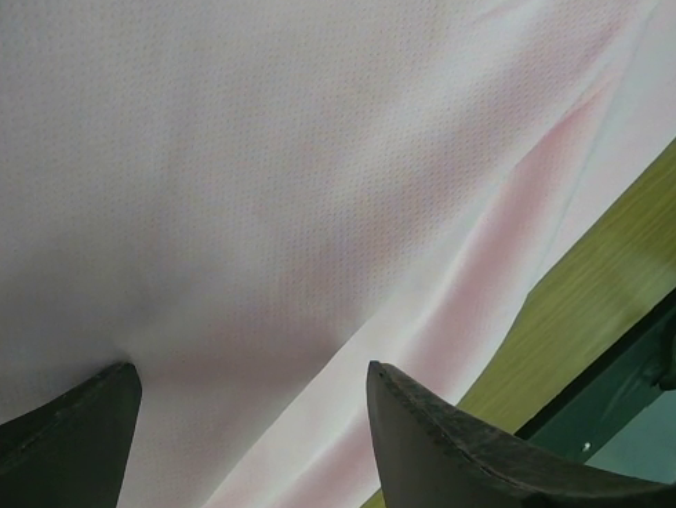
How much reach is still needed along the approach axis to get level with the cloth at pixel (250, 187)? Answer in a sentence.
The approach depth from the fingertips to the cloth at pixel (250, 187) is about 27 millimetres.

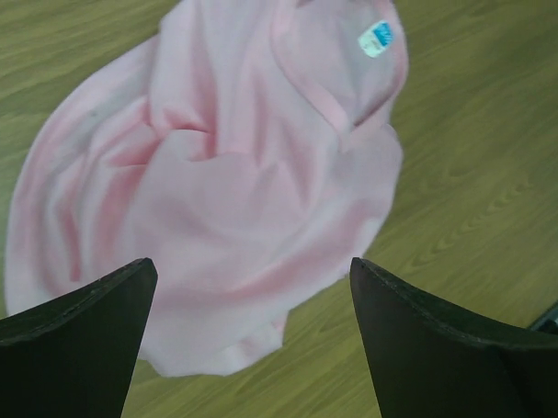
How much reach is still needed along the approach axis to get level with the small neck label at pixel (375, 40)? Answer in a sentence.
The approach depth from the fingertips to the small neck label at pixel (375, 40) is about 258 millimetres.

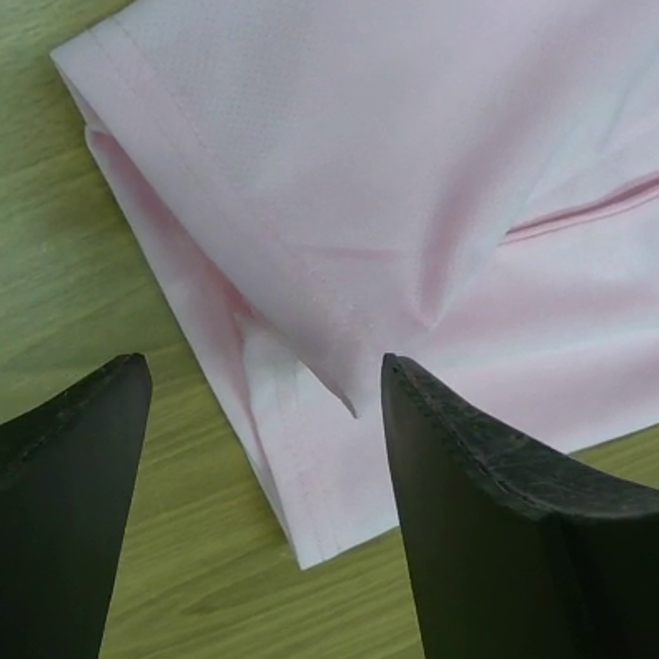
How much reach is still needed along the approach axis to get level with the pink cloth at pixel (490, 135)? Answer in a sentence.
The approach depth from the fingertips to the pink cloth at pixel (490, 135) is about 72 millimetres.

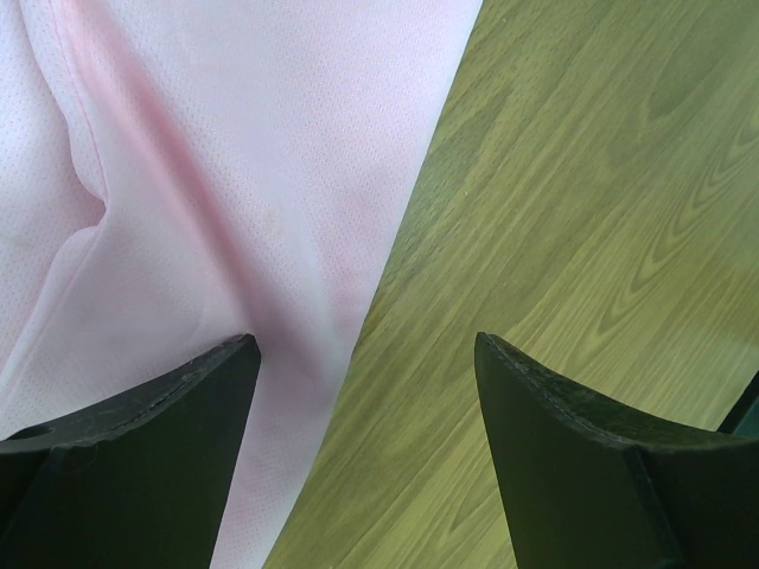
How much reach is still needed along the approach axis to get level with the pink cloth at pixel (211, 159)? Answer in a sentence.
The approach depth from the fingertips to the pink cloth at pixel (211, 159) is about 24 millimetres.

